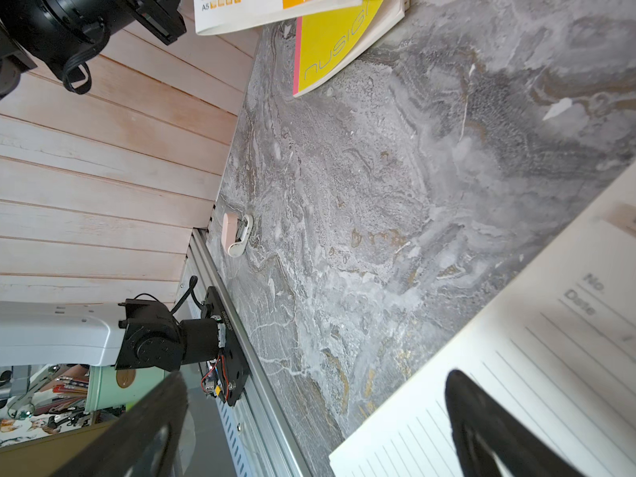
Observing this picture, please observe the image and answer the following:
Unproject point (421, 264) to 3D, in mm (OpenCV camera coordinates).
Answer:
(78, 18, 200)

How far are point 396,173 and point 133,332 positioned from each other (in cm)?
34.4

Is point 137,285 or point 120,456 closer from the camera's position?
point 120,456

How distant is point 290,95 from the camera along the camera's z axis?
37.8 centimetres

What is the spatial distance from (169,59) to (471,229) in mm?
597

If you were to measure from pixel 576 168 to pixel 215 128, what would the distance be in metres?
0.61

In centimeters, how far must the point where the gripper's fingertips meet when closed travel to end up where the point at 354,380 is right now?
15.9

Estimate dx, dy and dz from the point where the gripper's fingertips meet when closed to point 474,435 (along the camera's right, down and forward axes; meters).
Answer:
(0.048, 0.007, -0.013)

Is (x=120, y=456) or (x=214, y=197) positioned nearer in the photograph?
(x=120, y=456)

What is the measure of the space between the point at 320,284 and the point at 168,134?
481mm

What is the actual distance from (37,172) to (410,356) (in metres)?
0.66

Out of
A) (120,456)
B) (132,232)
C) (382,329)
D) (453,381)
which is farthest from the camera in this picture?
(132,232)

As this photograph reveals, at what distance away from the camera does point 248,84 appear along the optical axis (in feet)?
1.64

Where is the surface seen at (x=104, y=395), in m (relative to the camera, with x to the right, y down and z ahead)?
(-0.492, 0.338, 0.616)

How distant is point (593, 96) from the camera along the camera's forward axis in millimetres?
138

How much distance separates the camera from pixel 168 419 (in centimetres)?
8.4

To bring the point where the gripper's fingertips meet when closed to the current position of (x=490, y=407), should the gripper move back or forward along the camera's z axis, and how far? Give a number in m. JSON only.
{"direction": "back", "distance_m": 0.021}

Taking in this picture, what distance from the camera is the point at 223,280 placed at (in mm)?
488

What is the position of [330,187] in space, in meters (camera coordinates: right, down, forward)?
(0.014, -0.052, 0.290)

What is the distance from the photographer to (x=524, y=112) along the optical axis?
0.16 m

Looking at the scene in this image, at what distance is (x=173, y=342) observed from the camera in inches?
14.01

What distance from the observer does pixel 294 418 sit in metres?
0.29

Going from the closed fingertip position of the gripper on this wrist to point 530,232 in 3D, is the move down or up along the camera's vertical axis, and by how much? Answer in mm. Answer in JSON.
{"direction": "up", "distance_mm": 53}

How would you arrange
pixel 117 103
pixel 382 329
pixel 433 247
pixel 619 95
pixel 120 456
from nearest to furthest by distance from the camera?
pixel 120 456, pixel 619 95, pixel 433 247, pixel 382 329, pixel 117 103

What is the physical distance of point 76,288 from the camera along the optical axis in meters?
0.59

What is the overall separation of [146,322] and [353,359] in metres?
0.26
